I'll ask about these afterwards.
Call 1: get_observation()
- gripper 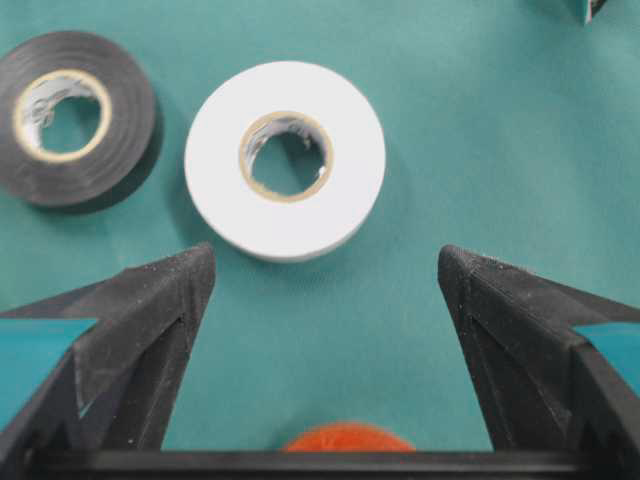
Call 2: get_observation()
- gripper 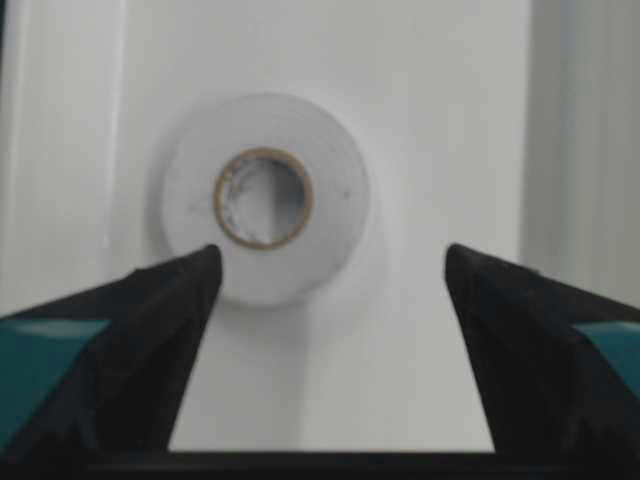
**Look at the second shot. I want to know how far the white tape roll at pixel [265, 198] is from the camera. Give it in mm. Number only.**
238

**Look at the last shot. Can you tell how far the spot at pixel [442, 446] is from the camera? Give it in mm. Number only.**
226

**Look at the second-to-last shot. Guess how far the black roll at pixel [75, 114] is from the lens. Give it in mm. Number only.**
265

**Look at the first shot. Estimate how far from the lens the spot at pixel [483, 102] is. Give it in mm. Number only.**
266

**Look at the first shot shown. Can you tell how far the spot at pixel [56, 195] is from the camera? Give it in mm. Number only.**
240

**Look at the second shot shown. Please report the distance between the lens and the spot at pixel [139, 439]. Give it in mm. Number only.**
125

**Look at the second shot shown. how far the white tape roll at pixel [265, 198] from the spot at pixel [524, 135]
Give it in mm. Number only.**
96

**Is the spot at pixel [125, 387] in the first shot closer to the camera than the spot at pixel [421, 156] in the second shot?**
yep

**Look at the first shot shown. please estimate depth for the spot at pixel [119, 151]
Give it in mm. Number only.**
244

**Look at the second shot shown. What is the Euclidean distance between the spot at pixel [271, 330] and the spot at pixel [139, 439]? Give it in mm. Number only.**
116

